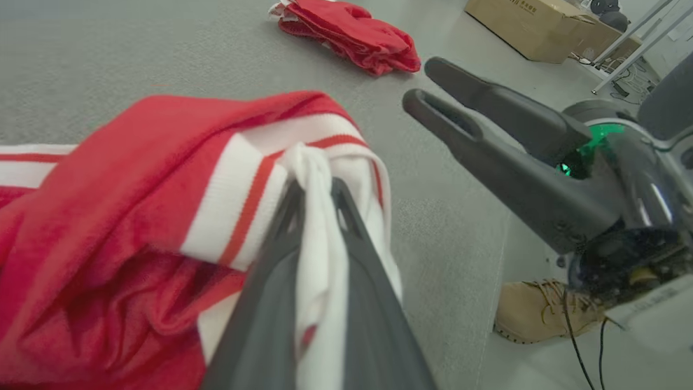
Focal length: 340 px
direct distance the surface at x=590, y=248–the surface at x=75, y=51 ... 14.0 inches
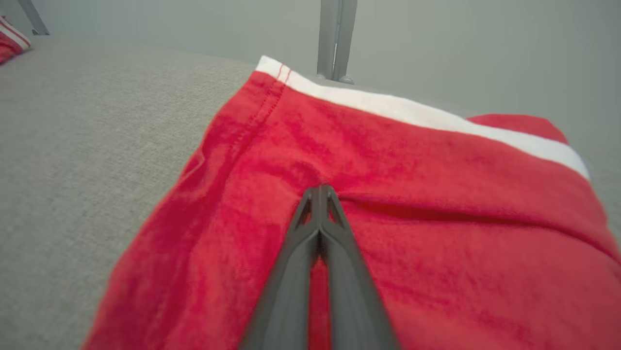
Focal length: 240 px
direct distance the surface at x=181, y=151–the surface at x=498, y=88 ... 23.7 inches
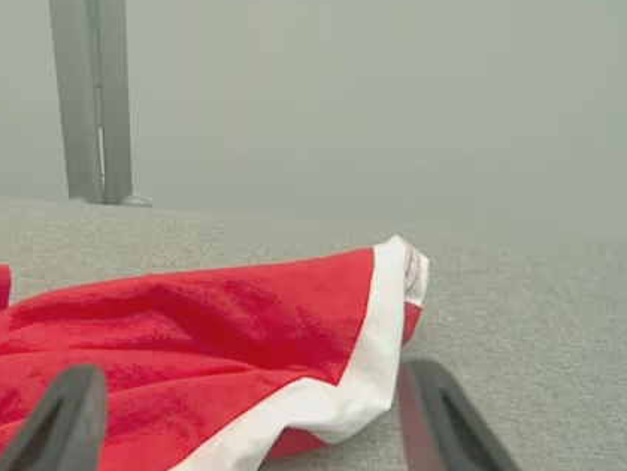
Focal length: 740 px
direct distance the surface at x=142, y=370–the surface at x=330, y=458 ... 3.1 inches
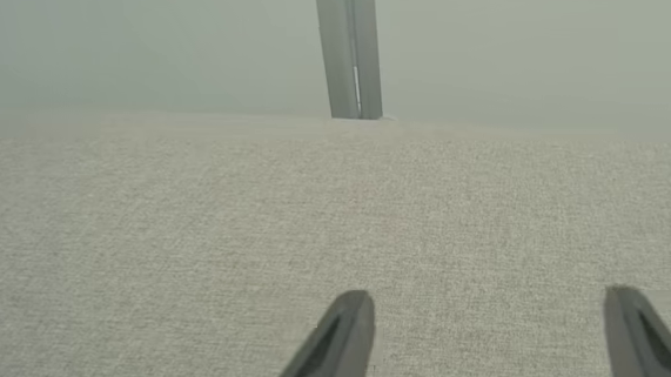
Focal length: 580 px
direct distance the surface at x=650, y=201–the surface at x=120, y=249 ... 12.0 inches
